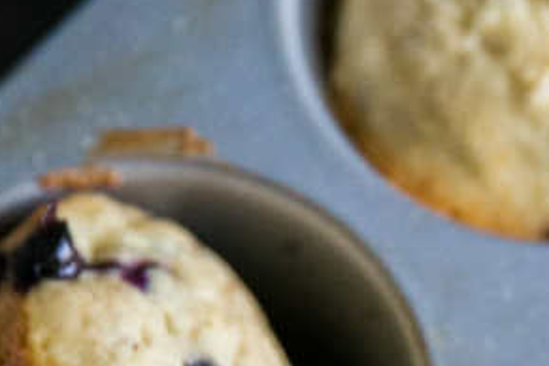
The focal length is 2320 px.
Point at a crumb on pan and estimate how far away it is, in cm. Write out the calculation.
Position in the image: (151, 142)
Endpoints: (95, 142), (214, 146)
Size in the image = sqrt((214 - 95)^2 + (146 - 142)^2) = 119 px
True size: about 1.6 cm
Depth = focal length * true size / size in the image = 2320 * 1.6 / 119 = 31.2 cm
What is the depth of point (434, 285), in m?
0.308
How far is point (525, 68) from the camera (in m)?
0.314
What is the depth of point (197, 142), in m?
0.317
